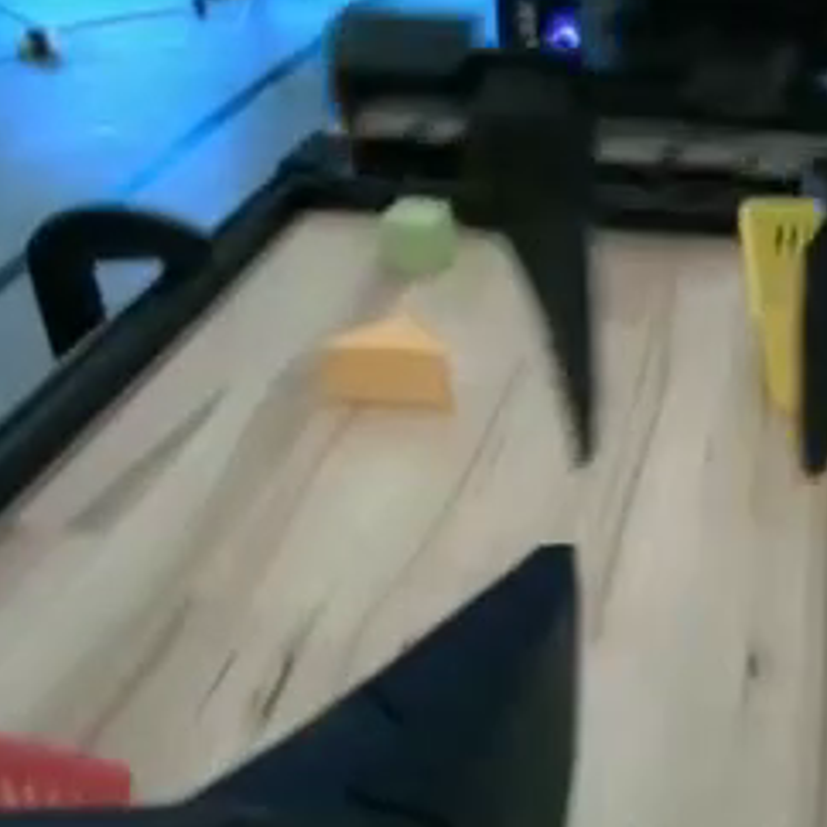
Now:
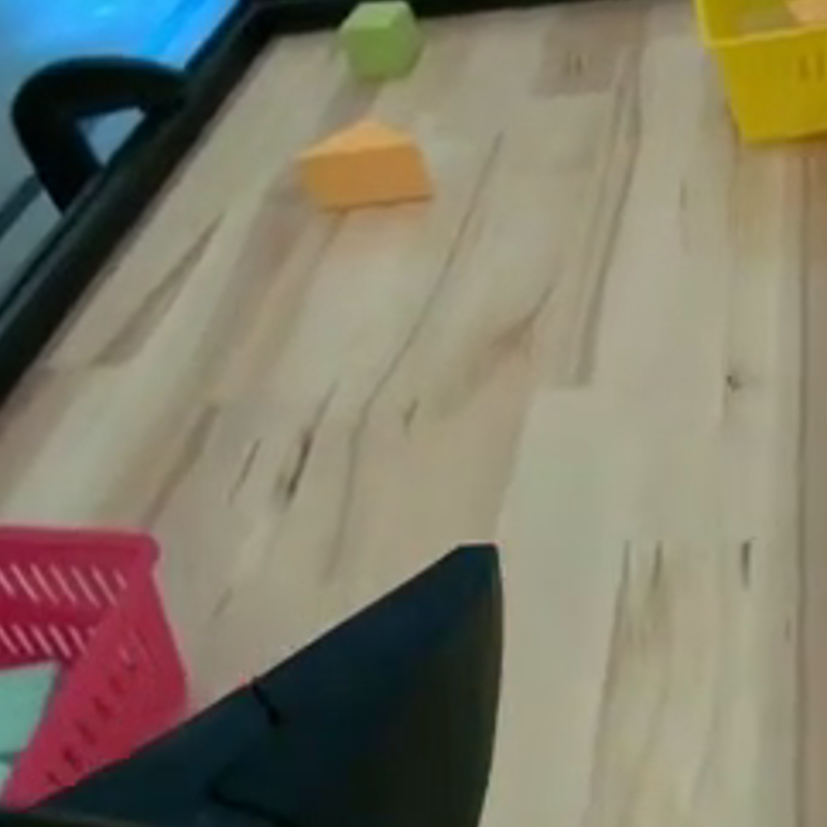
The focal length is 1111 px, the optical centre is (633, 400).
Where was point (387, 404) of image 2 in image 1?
[383, 630]
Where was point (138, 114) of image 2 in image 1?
[157, 269]
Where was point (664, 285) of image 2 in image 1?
[685, 544]
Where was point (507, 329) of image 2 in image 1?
hidden
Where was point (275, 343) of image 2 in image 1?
[267, 539]
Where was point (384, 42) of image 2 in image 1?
[423, 242]
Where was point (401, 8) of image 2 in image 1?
[443, 210]
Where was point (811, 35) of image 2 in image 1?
out of view
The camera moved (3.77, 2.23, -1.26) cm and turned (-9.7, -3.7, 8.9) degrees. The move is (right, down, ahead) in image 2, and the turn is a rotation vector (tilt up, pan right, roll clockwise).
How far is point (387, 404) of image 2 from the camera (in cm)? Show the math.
Same point in image 1: (383, 630)
Lens distortion: small
Corrected for the turn = (383, 630) rotated by (9.7, 3.7, -8.9) degrees = (485, 467)
Disparity in x = 485 - 387 = 98 px
Pixels from centre = 485 - 633 = -148 px
Depth = (focal length × move right - pixels from centre × move ahead) / disparity = (1111 × 3.77 - (-148) × (-1.26)) / 98 = (4188.47 - 186.48) / 98 = 4001.99 / 98 = 40.8 cm
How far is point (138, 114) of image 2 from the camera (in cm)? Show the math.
Same point in image 1: (157, 269)
Lens distortion: small
Corrected for the turn = (157, 269) rotated by (9.7, 3.7, -8.9) degrees = (198, 151)
Disparity in x = 198 - 138 = 60 px
Pixels from centre = 198 - 633 = -435 px
Depth = (focal length × move right - pixels from centre × move ahead) / disparity = (1111 × 3.77 - (-435) × (-1.26)) / 60 = (4188.47 - 548.1) / 60 = 3640.37 / 60 = 60.7 cm
